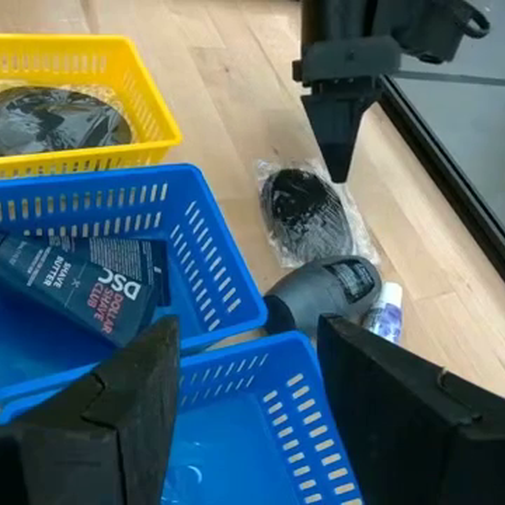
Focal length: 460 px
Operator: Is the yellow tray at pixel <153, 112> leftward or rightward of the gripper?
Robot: Should be left.
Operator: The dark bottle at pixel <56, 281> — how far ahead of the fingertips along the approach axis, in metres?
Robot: Roughly 0.109m ahead of the tips.
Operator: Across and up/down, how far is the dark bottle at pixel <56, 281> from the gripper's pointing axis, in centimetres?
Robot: You'd move 8.3cm to the left and 3.5cm down.
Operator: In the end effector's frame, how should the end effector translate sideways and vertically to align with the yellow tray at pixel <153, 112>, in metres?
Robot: Move the gripper 0.046m to the left and 0.038m up.
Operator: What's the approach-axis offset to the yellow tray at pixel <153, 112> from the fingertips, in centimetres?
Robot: Roughly 23.1cm ahead of the tips.
